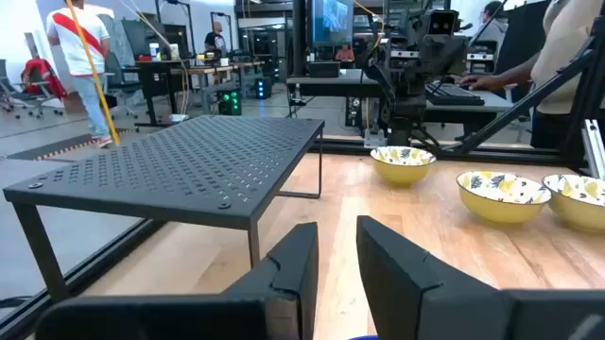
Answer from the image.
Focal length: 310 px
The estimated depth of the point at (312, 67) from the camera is 112.3 cm.
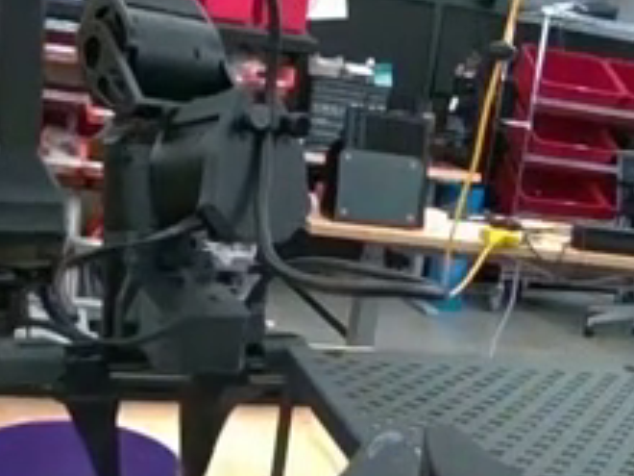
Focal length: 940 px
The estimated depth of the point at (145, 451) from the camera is 53.2 cm.
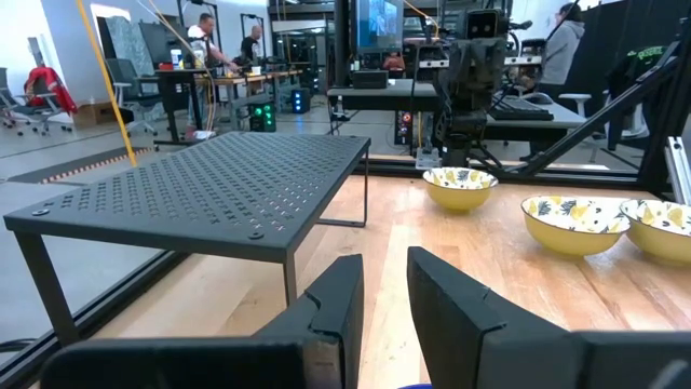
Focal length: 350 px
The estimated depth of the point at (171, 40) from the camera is 353.6 cm.
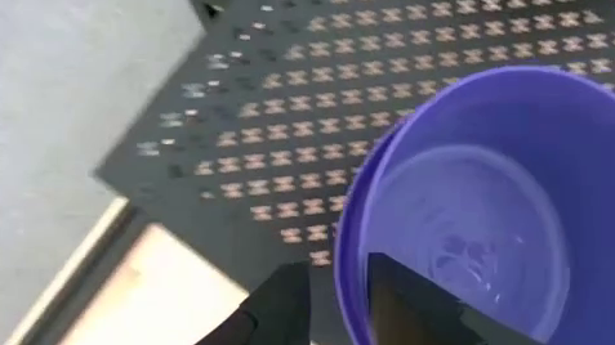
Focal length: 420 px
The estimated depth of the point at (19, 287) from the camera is 105.0 cm.
